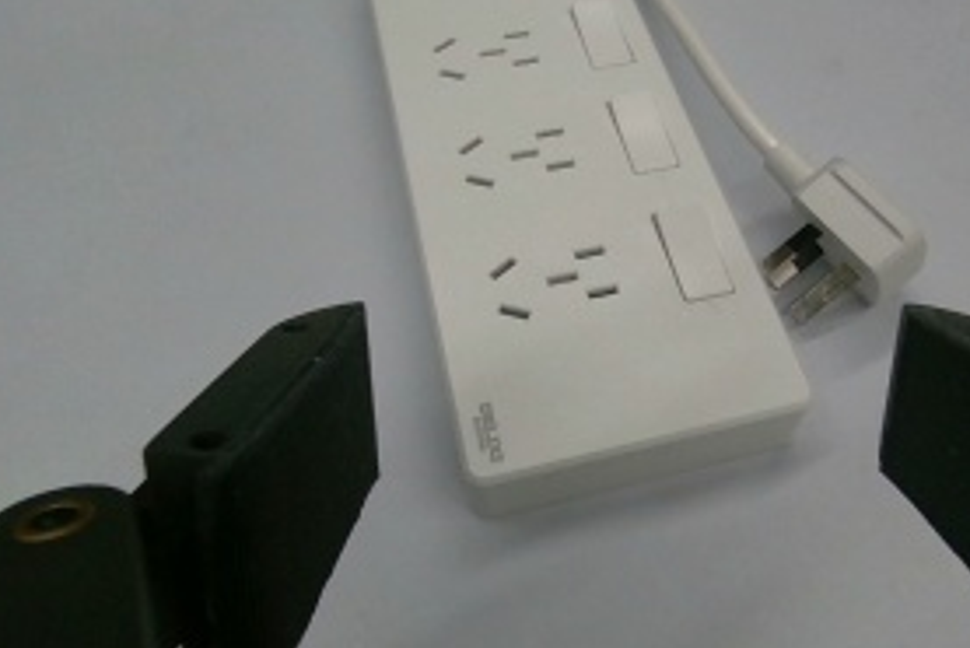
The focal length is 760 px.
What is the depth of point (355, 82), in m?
0.266
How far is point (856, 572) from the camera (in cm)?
18.8
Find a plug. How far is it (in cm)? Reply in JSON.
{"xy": [856, 232], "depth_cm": 19.9}
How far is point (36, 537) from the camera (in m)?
0.065
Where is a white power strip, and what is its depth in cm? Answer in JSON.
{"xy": [625, 373], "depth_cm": 18.7}
